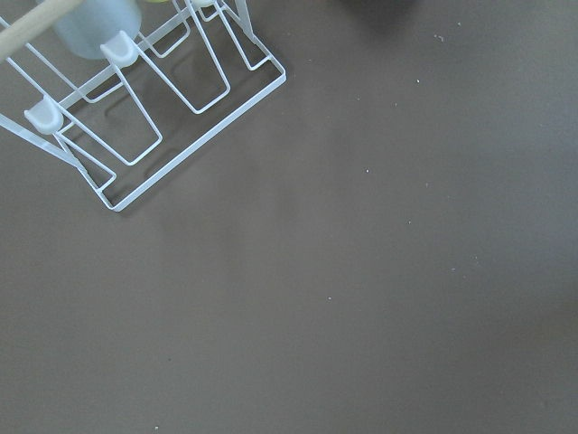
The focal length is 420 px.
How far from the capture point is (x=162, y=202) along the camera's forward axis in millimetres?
429

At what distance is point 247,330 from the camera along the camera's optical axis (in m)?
0.404

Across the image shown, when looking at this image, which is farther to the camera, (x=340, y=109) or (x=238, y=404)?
(x=340, y=109)

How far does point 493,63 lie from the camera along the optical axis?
1.433 feet

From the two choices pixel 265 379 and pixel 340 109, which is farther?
pixel 340 109

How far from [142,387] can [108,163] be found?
227 mm

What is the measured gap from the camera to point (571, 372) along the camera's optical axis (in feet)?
1.259

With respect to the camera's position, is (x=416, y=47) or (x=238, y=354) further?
(x=416, y=47)

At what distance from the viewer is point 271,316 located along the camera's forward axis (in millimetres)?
405

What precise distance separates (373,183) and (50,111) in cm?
28.5

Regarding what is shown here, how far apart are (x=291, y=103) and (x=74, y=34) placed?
205 millimetres

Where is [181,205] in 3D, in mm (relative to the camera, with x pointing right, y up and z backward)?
(-109, 14, -427)

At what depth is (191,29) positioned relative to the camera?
0.458m

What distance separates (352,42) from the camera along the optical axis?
448mm

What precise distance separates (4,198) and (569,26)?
62.1 centimetres

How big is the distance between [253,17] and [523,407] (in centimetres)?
47.2

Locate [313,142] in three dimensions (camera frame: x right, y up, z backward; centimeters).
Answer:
(2.5, 7.9, -43.2)

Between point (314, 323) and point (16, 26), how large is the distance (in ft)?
1.079

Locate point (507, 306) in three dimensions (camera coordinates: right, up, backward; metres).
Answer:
(0.205, -0.083, -0.396)

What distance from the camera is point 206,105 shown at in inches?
17.45

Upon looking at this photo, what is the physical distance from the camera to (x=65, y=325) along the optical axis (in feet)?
1.353
